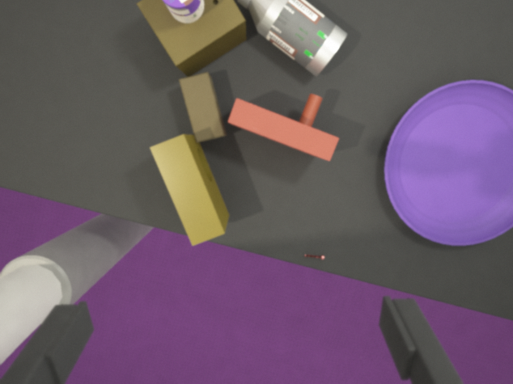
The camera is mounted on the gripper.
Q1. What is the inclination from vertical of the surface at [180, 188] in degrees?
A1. Around 90°.

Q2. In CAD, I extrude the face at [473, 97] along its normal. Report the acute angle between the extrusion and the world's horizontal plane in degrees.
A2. Around 65°.

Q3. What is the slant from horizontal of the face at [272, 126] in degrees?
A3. Around 0°.

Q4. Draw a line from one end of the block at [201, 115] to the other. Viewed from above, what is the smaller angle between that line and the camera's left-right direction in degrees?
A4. Around 76°.

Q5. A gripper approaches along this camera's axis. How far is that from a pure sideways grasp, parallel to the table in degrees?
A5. Around 81°.

